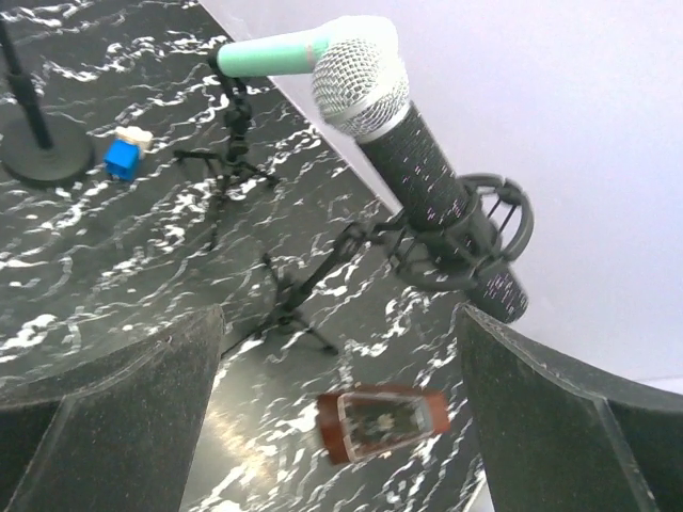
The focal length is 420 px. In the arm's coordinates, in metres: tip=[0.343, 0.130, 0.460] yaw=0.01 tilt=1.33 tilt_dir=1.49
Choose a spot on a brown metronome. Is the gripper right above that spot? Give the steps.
Brown metronome: at (366, 421)
Going straight down, the gripper lands at: (211, 417)
Error right in the picture ≈ 0.171 m
Error up in the picture ≈ -0.007 m
Picture right, in the arm's axes = (cos(yaw), sin(yaw)) = (cos(0.01), sin(0.01)) = (1.000, 0.010)
Picture up, in the arm's axes = (-sin(yaw), cos(yaw)) = (-0.010, 1.000)
Move = error right · picture right + error up · picture up = 0.171 · (1.000, 0.010) + (-0.007) · (-0.010, 1.000) = (0.171, -0.005) m
New position = tip + move = (0.343, 0.130) + (0.171, -0.005) = (0.514, 0.125) m
Length of the move = √(0.171² + (-0.005)²) = 0.171 m
Lined up (within 0.02 m)? 0.171 ≥ 0.02, so no
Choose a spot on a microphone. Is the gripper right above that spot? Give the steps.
Microphone: at (361, 95)
Going straight down, the gripper lands at: (211, 417)
Error right in the picture ≈ 0.013 m
Error up in the picture ≈ 0.116 m
Picture right, in the arm's axes = (cos(yaw), sin(yaw)) = (cos(0.01), sin(0.01)) = (1.000, 0.010)
Picture up, in the arm's axes = (-sin(yaw), cos(yaw)) = (-0.010, 1.000)
Move = error right · picture right + error up · picture up = 0.013 · (1.000, 0.010) + 0.116 · (-0.010, 1.000) = (0.012, 0.116) m
New position = tip + move = (0.343, 0.130) + (0.012, 0.116) = (0.355, 0.246) m
Length of the move = √(0.012² + 0.116²) = 0.117 m
Lined up (within 0.02 m)? 0.117 ≥ 0.02, so no
